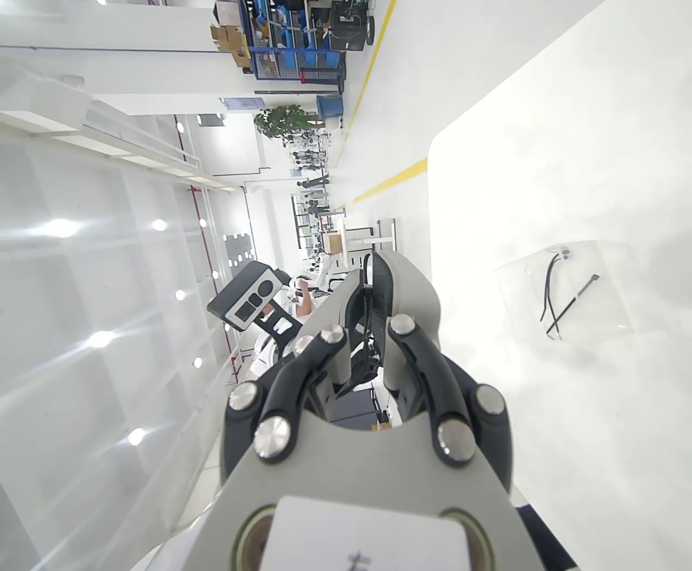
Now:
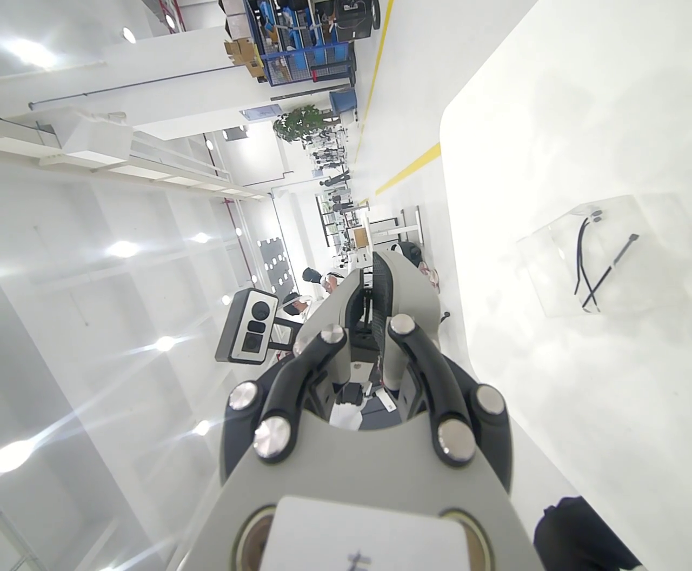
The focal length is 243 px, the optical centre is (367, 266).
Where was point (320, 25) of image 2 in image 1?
[314, 29]
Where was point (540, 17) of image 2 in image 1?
[531, 76]
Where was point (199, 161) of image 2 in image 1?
[166, 143]
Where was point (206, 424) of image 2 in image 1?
[140, 433]
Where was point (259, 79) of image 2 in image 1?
[245, 69]
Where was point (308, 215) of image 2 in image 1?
[281, 214]
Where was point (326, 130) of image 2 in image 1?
[309, 132]
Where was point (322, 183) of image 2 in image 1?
[299, 183]
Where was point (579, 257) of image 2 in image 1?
[547, 288]
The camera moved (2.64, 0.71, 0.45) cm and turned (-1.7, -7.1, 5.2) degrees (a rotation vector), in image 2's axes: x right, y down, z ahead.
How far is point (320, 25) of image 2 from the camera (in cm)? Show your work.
Same point in image 1: (314, 29)
Lens distortion: small
Corrected for the turn = (314, 29) rotated by (1.7, 7.1, -5.2) degrees = (322, 25)
Shift in x = 322 - 320 = 2 px, too small to triangulate
Depth: about 340.2 cm
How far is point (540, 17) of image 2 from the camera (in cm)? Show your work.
Same point in image 1: (531, 76)
Lens distortion: small
Corrected for the turn = (531, 76) rotated by (1.7, 7.1, -5.2) degrees = (563, 27)
Shift in x = 563 - 540 = 23 px
Pixels from centre = 563 - 367 = 196 px
Depth = (focal length * move right - pixels from centre * move ahead) / shift = (243 * 2.64 - 196 * 0.45) / 23 = (641.52 - 88.2) / 23 = 553.32 / 23 = 24.1 cm
